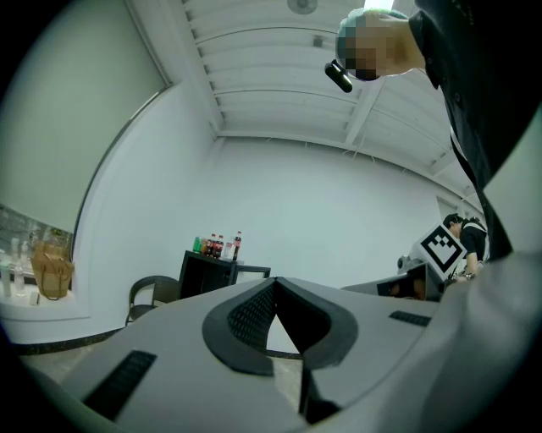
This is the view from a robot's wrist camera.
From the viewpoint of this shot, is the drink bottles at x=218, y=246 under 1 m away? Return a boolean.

true

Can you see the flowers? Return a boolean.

false

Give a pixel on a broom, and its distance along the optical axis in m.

not in this picture

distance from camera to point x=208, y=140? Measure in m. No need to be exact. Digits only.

1.6

